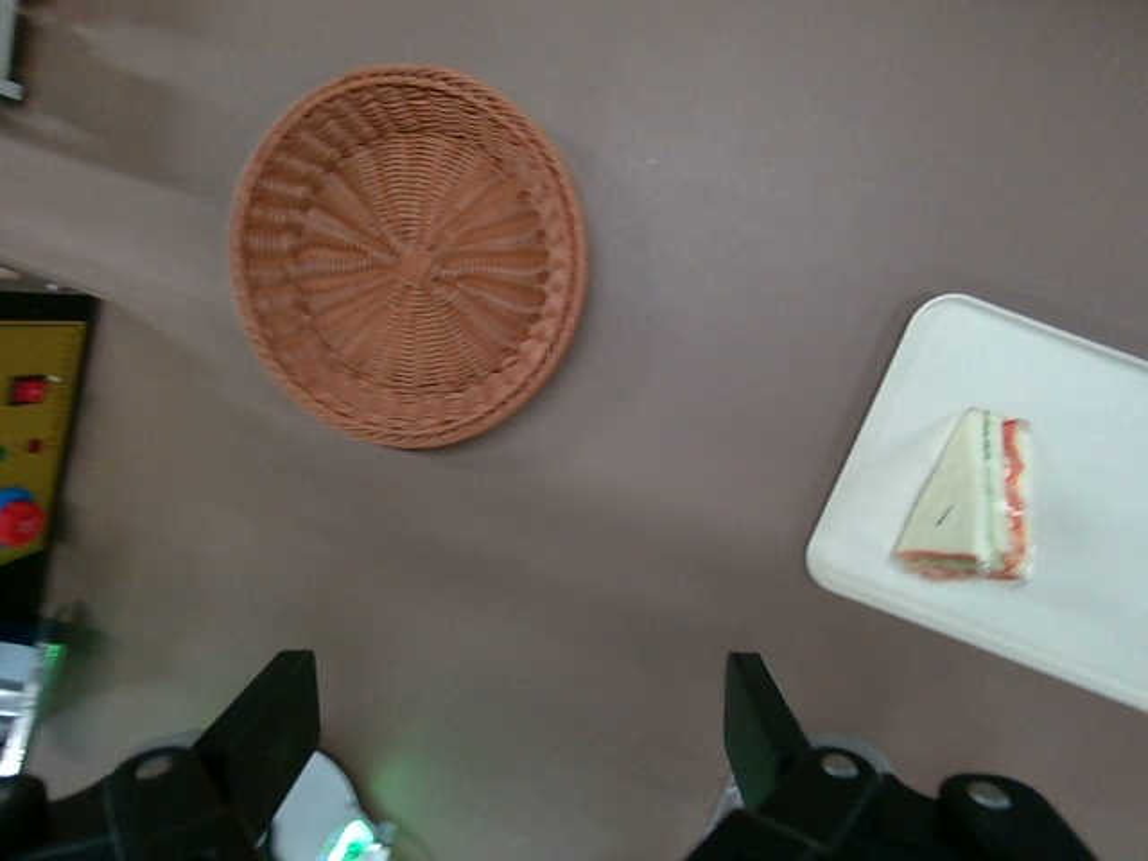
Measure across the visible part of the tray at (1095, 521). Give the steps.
True span ≈ 26.7 cm
Edges: (971, 643), (1087, 341)
Apparent span = √((1087 − 971)² + (643 − 341)²) = 324 px
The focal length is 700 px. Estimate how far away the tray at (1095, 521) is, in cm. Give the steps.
Depth = focal length × true span / apparent span = 700 × 26.7 / 324 = 57.7 cm
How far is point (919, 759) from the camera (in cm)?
62.4
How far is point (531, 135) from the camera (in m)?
0.52
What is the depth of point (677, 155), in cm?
56.1
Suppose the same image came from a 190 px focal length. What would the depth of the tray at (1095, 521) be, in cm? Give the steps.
Depth = focal length × true span / apparent span = 190 × 26.7 / 324 = 15.7 cm
